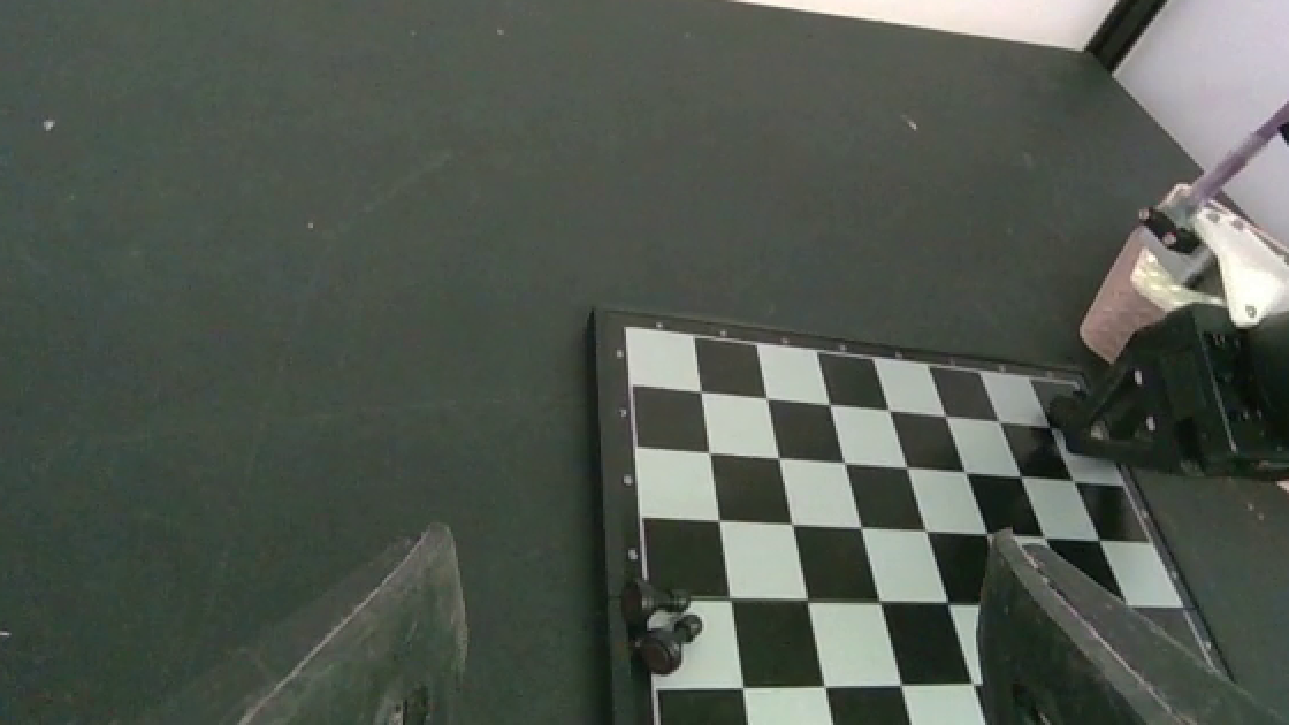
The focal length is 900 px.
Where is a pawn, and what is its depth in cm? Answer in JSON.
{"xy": [661, 647], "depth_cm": 30.0}
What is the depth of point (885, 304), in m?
0.50
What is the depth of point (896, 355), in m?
0.46
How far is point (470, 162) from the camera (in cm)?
47.2
